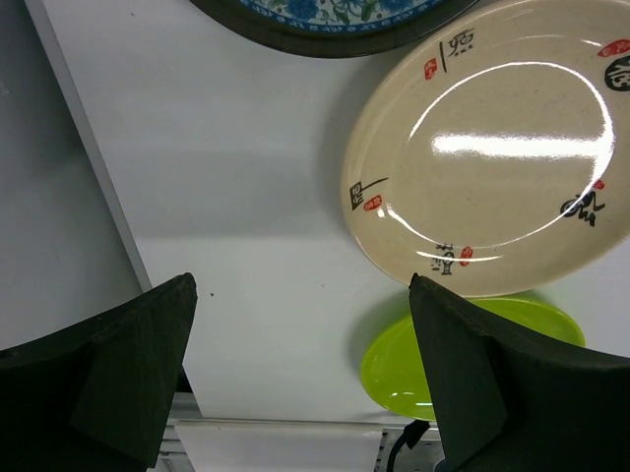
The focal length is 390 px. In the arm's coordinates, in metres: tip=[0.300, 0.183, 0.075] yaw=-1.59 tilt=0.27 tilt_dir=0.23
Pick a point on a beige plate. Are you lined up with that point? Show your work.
Beige plate: at (491, 148)
Where the gripper would land: (313, 198)
Gap right in the image ≈ 0.085 m
Gap up in the image ≈ 0.031 m
Image right, in the arm's axes = (cos(yaw), sin(yaw)) = (cos(-1.59), sin(-1.59)) = (-0.019, -1.000)
Image up, in the arm's axes = (-sin(yaw), cos(yaw)) = (1.000, -0.019)
Move = gap right × image right + gap up × image up = 0.085 × (-0.019, -1.000) + 0.031 × (1.000, -0.019) = (0.029, -0.086) m
Goal = tip + move = (0.300, 0.183) + (0.029, -0.086) = (0.329, 0.097) m
Length of the move = √(0.029² + (-0.086)²) = 0.091 m
Lined up (within 0.02 m)? 0.091 ≥ 0.02, so no
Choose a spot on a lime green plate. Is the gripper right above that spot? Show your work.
Lime green plate: at (394, 370)
Where the gripper would land: (313, 198)
Gap right in the image ≈ 0.059 m
Gap up in the image ≈ -0.148 m
Image right, in the arm's axes = (cos(yaw), sin(yaw)) = (cos(-1.59), sin(-1.59)) = (-0.019, -1.000)
Image up, in the arm's axes = (-sin(yaw), cos(yaw)) = (1.000, -0.019)
Move = gap right × image right + gap up × image up = 0.059 × (-0.019, -1.000) + (-0.148) × (1.000, -0.019) = (-0.149, -0.056) m
Goal = tip + move = (0.300, 0.183) + (-0.149, -0.056) = (0.151, 0.127) m
Length of the move = √((-0.149)² + (-0.056)²) = 0.159 m
Lined up (within 0.02 m)? 0.159 ≥ 0.02, so no
